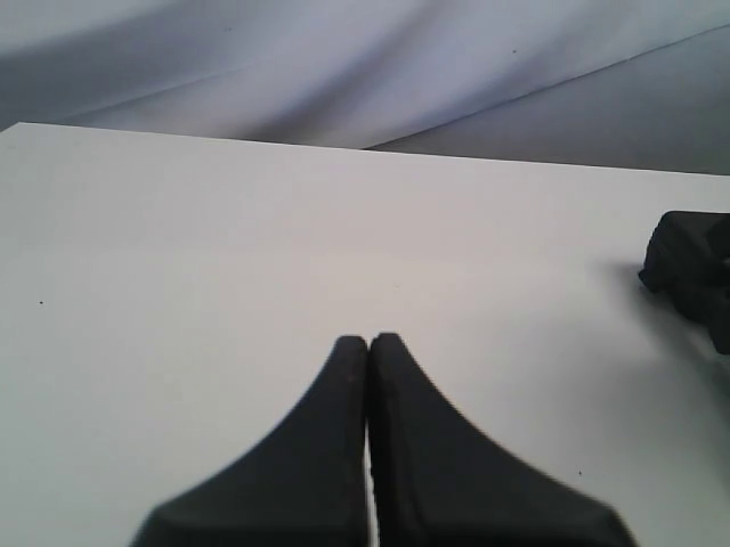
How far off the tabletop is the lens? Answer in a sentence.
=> The lens's height over the tabletop is 27.1 cm.
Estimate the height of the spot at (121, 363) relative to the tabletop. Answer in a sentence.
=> Relative to the tabletop, the height of the spot at (121, 363) is 0.0 cm.
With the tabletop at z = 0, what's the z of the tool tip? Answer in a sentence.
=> The fingertips are 18.0 cm off the tabletop.
